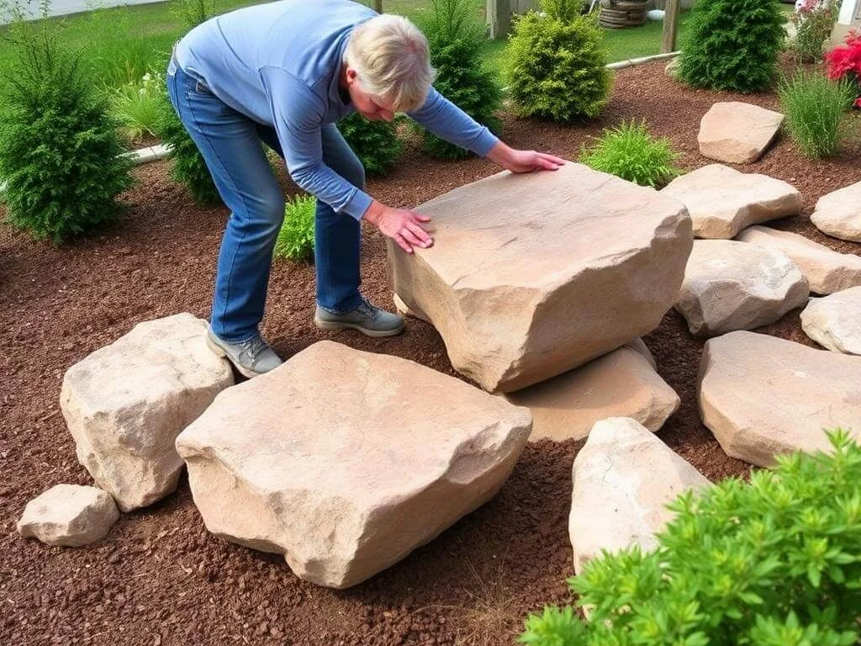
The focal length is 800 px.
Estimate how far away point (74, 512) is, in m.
2.945
